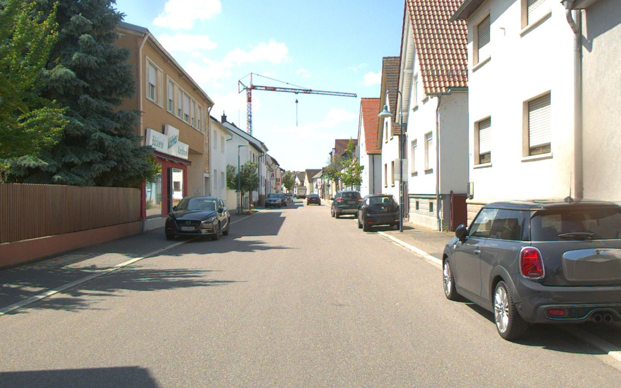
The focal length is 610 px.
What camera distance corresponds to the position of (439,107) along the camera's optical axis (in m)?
23.4

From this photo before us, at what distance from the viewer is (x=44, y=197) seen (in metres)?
14.9

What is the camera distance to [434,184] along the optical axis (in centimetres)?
2463

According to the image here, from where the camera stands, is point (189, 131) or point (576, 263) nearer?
point (576, 263)

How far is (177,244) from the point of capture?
19.6 meters

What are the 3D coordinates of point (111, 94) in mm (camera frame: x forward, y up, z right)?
(19161, 2951, -6193)

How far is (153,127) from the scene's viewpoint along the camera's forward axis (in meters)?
26.4

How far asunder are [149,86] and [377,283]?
722 inches

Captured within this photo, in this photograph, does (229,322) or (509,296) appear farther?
(229,322)

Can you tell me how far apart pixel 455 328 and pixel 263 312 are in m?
2.46

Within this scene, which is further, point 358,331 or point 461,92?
point 461,92

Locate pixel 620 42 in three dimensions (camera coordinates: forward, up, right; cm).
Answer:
(1026, 243, 522)

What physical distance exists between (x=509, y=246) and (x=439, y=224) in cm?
1733

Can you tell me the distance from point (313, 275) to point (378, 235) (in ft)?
39.1

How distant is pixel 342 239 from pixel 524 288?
14853 mm

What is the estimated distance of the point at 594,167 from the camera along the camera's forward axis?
36.7 ft

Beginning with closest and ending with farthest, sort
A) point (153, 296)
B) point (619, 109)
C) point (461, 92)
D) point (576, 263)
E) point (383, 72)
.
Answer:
point (576, 263) < point (153, 296) < point (619, 109) < point (461, 92) < point (383, 72)

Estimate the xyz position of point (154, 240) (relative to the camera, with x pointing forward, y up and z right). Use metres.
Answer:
(20.32, -1.48, -5.12)

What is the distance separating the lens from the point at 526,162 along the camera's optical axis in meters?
14.6

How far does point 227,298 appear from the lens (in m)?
8.97

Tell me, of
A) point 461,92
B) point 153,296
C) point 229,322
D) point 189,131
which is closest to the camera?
point 229,322

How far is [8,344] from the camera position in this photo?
6528mm

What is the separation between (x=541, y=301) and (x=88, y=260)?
36.8 feet
